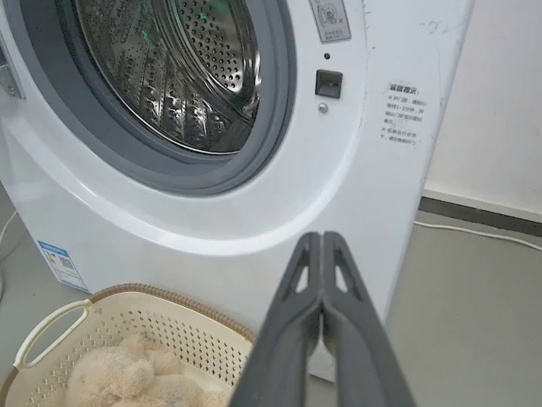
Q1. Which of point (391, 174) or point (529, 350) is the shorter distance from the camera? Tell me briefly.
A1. In the depth comparison of point (391, 174) and point (529, 350), the closer one is point (391, 174).

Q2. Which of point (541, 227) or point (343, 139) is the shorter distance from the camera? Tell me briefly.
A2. In the depth comparison of point (541, 227) and point (343, 139), the closer one is point (343, 139).

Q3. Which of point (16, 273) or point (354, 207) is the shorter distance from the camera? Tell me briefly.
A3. In the depth comparison of point (16, 273) and point (354, 207), the closer one is point (354, 207).

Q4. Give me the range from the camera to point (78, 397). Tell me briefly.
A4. From the lens, point (78, 397) is about 19.3 in away.

